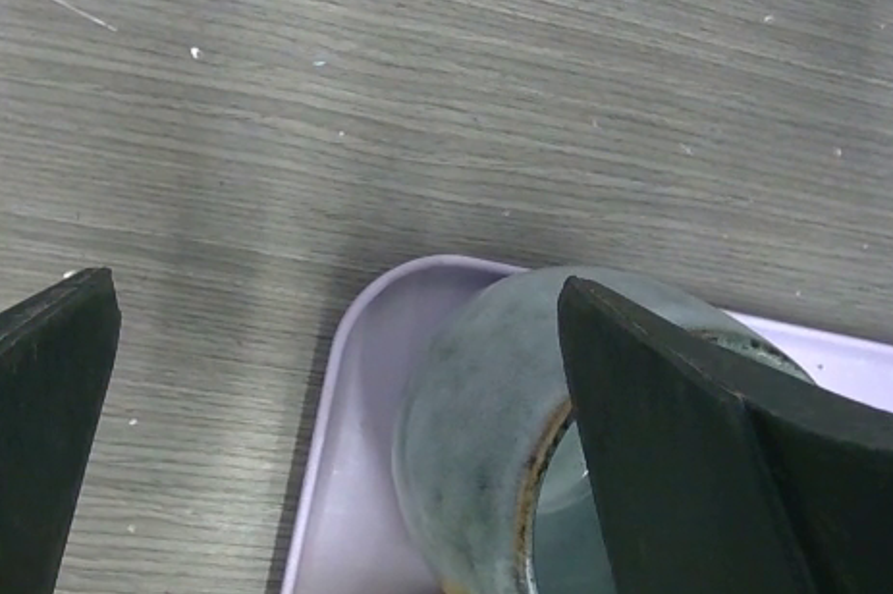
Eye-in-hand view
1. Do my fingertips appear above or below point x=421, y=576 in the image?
above
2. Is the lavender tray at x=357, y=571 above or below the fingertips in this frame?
below
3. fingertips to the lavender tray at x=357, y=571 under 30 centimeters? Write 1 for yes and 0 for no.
1
